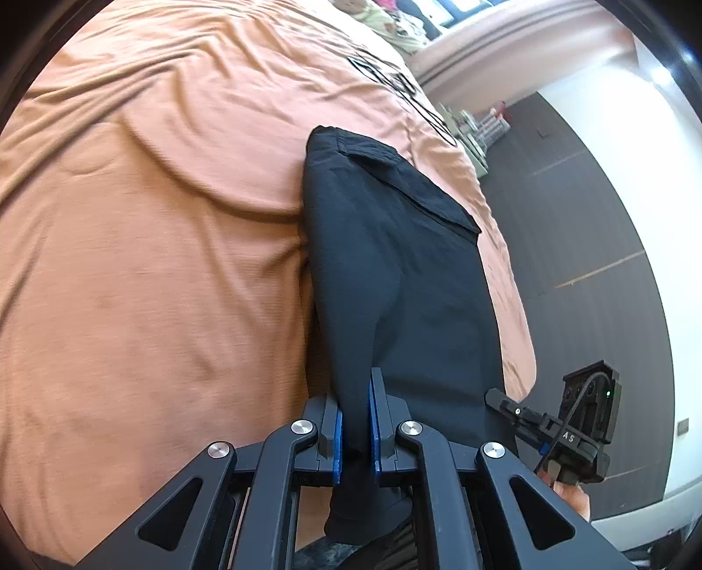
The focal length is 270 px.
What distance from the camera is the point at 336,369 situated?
11.0cm

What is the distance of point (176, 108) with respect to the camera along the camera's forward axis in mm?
142

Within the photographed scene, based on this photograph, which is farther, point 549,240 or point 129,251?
point 549,240

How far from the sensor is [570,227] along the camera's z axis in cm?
109.2

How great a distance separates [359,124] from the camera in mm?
332

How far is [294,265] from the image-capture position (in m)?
0.175

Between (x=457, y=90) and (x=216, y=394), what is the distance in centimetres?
174.9

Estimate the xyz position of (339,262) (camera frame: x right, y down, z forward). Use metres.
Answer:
(-0.006, -0.023, 0.149)

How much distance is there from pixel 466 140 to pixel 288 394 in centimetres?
154.6

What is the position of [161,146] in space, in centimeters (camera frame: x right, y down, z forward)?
(-12.9, -10.6, 12.7)

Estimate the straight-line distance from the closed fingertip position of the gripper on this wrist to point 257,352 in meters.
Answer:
0.052

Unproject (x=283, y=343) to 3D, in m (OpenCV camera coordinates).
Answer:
(-0.039, 0.023, 0.152)

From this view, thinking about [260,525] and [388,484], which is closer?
[260,525]

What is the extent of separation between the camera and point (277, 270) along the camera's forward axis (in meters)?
0.165

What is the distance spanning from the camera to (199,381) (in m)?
0.112

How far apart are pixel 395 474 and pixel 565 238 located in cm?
163.1

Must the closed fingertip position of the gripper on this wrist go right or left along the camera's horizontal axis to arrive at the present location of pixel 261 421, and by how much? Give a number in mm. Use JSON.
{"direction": "left", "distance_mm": 47}

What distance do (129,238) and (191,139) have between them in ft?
0.319

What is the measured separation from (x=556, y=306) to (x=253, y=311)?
61.39 inches

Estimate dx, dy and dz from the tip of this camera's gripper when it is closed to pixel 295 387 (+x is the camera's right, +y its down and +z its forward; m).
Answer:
(-0.032, 0.014, 0.018)

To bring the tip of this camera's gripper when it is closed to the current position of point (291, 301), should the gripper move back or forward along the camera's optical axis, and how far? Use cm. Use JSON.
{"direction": "forward", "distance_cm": 3.5}

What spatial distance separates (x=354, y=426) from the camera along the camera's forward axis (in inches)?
3.85

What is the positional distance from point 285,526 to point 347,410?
5.9 centimetres

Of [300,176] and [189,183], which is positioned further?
[300,176]

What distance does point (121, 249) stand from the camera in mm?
98

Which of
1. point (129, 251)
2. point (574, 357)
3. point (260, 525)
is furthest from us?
point (574, 357)

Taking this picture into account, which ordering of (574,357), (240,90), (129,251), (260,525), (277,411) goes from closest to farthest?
1. (260,525)
2. (129,251)
3. (277,411)
4. (240,90)
5. (574,357)
